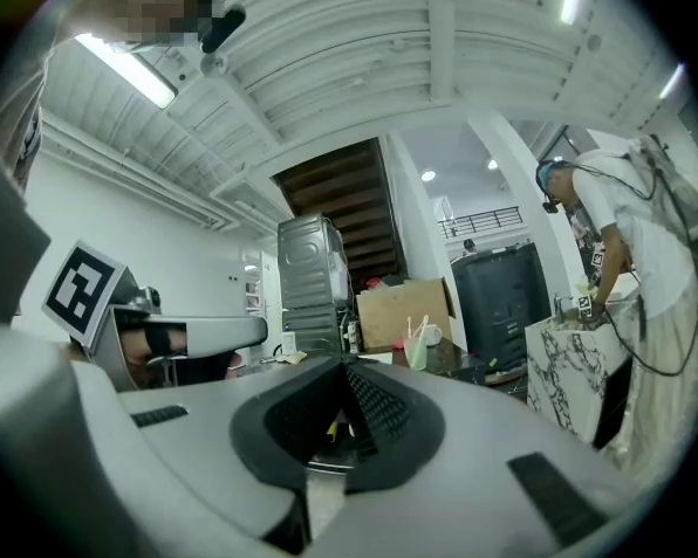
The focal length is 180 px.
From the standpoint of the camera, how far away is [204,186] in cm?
169.1

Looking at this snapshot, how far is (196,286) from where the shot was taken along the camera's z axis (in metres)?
1.88

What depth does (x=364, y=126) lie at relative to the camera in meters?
1.28

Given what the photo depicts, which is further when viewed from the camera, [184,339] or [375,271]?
[375,271]

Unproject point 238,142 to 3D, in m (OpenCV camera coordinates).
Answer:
(-1.133, -1.407, 1.336)

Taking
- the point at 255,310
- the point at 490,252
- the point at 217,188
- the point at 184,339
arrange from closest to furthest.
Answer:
the point at 184,339
the point at 490,252
the point at 217,188
the point at 255,310

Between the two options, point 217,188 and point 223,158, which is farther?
point 217,188

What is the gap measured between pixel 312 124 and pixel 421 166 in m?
4.34

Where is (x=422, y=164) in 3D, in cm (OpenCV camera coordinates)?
(211.6, -323.8, 429.0)

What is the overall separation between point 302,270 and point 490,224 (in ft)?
21.32

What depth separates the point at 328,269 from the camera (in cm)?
138.5

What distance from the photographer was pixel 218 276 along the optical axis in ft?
7.42

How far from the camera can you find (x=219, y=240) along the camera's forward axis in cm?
235.3

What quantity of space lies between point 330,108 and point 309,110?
196mm

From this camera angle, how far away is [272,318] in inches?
120.43

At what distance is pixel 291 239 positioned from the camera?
150.3 cm

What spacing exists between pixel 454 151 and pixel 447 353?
208.43 inches

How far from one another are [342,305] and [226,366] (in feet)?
4.28

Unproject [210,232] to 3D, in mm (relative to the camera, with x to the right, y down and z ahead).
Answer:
(-2092, -691, 2187)

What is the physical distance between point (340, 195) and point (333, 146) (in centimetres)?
68.4

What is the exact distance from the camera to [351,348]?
0.96 meters

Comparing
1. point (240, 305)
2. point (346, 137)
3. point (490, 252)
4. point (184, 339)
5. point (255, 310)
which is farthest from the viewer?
point (255, 310)

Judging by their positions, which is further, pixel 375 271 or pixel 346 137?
pixel 375 271
